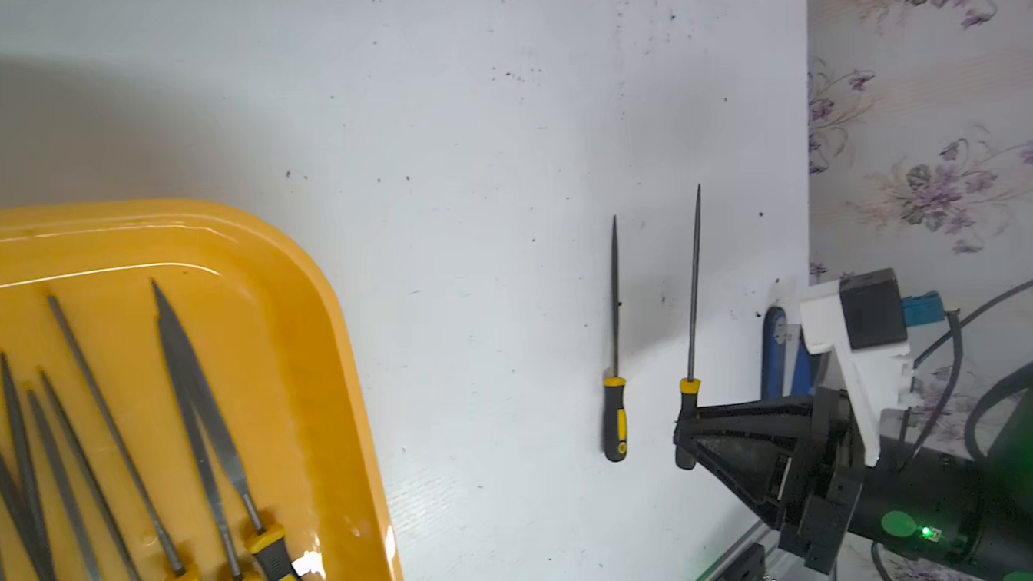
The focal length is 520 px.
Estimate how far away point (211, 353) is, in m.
0.234
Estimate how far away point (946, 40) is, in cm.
53.9
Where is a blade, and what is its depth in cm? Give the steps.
Position in the image: (177, 342)
Endpoints: (155, 300), (262, 531)
Apparent span = sqrt((262 - 155)^2 + (531 - 300)^2) = 255 px
Actual span ≈ 10.8 cm
Distance from the camera = focal length * actual span / apparent span = 520 * 10.8 / 255 = 22.0 cm
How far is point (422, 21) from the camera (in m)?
0.282
